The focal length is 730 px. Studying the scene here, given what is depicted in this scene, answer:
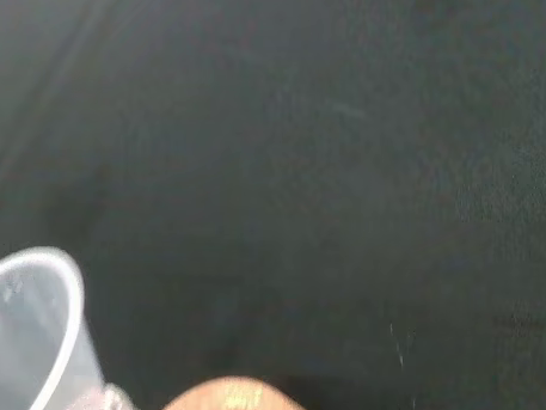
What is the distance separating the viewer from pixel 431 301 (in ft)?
0.886

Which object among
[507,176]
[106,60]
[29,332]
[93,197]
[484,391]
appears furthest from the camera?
[106,60]

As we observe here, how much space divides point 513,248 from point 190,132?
19.2cm

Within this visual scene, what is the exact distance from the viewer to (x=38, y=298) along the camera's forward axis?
0.209 m

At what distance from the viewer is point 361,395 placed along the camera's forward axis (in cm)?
26.4

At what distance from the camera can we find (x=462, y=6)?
0.346 meters

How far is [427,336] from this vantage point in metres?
0.264

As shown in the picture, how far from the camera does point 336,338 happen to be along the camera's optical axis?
11.07 inches

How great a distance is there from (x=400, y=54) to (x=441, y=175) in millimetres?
78

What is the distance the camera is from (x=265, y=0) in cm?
42.6

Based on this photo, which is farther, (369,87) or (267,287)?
(369,87)

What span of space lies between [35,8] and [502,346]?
0.460 meters

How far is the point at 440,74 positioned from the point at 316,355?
0.456 feet

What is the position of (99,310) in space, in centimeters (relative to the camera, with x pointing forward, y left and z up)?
(35.3, 8.4, -5.1)

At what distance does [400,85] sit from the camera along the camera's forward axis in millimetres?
338

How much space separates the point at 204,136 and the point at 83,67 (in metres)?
0.146

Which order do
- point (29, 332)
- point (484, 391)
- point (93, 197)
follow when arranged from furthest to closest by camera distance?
point (93, 197), point (484, 391), point (29, 332)

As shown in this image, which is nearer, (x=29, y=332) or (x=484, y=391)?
(x=29, y=332)

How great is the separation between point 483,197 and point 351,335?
0.241 feet

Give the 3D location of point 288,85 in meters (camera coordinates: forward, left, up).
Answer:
(0.376, -0.008, 0.062)

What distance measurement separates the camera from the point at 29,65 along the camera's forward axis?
52.4 centimetres

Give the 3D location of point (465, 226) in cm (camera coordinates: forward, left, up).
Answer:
(28.1, -7.4, -0.8)

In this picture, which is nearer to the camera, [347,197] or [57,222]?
[347,197]
